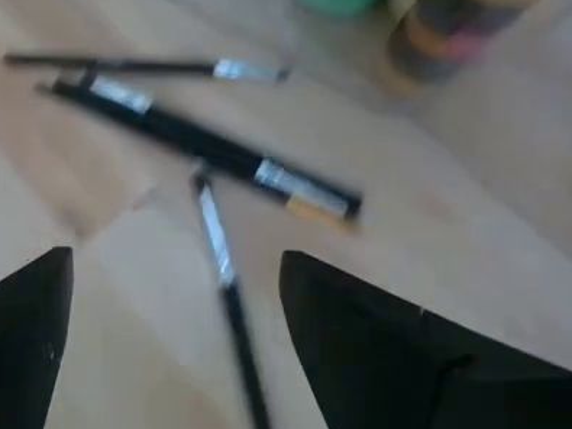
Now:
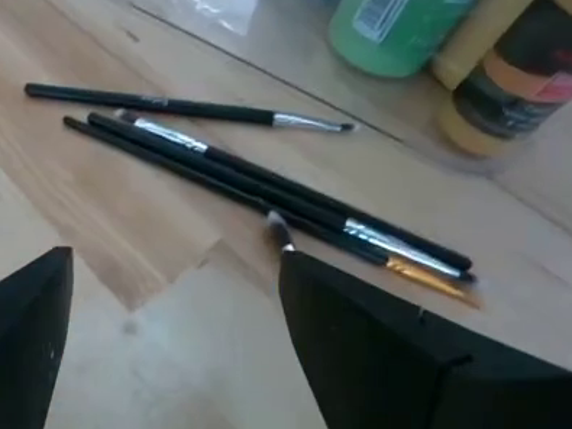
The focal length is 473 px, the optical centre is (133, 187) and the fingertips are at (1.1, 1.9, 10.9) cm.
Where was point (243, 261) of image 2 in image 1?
[170, 202]
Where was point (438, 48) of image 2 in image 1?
out of view
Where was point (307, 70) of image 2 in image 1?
[260, 12]
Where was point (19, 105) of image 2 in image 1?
[1, 71]
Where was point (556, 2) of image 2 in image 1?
out of view
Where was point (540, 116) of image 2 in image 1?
[448, 66]
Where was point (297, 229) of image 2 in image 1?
[219, 174]
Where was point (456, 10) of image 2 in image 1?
out of view
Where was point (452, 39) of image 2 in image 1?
out of view
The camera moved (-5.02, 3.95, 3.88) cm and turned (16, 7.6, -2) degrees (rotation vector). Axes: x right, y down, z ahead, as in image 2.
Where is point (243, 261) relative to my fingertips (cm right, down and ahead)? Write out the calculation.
In image 1: (170, 202)
Lens distortion: small
Without the rotation = (170, 202) rotated by (-16, -7.6, 2) degrees = (104, 339)
Parallax in x = 104 - 243 = -139 px
Pixels from centre = 104 - 133 = -29 px
Depth = (focal length × move right - pixels from centre × move ahead) / parallax = (473 × (-5.02) - (-29) × 3.88) / (-139) = (-2374.46 - (-112.52)) / (-139) = -2261.94 / (-139) = 16.3 cm
Right of the camera = (x - centre x) × depth / focal length = (243 - 133) × 16.3 / 473 = 3.8 cm
Down from the camera = (y - centre y) × depth / focal length = (261 - 187) × 16.3 / 473 = 2.6 cm
Offset = (right, down, depth) - fingertips = (3.8, 2.6, 16.3) - (1.1, 1.9, 10.9) = (2.7, 0.7, 5.4) cm
If I closed now, would that point be between the fingertips? no
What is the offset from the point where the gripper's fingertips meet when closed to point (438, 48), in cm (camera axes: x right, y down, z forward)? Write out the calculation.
In image 1: out of view, so can't triangulate
Depth ≈ 21.8 cm
Right of the camera ≈ 14.2 cm
Down from the camera ≈ -6.5 cm
Offset = (right, down, depth) - fingertips = (14.2, -6.5, 21.8) - (1.1, 1.9, 10.9) = (13.1, -8.4, 10.9) cm
If I closed now, would that point be between the fingertips? no
